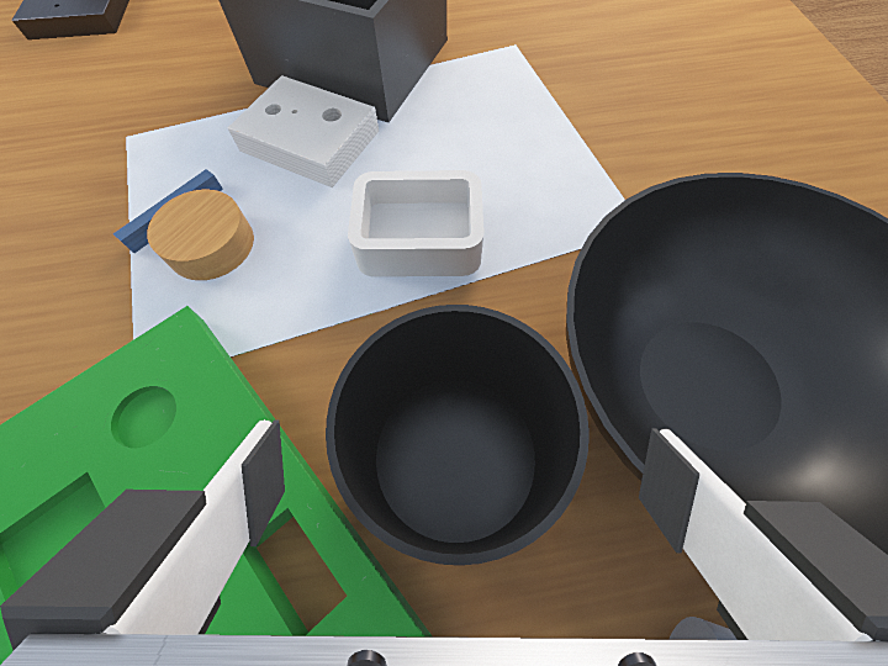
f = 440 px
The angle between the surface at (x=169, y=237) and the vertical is 90°.
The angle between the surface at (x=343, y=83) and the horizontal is 90°.
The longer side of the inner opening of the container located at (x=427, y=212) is 6.5 centimetres.
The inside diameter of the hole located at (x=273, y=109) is 1.2 centimetres.
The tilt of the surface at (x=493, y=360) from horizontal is 86°.
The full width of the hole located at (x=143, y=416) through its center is 3.2 centimetres.
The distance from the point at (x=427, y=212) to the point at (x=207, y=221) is 13.8 centimetres.
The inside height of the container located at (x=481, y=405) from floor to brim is 7.2 centimetres.
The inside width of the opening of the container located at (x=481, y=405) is 9.0 centimetres.
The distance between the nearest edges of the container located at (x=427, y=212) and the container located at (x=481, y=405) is 6.4 centimetres.
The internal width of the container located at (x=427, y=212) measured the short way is 4.6 centimetres.
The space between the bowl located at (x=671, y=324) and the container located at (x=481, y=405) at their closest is 0.5 centimetres.
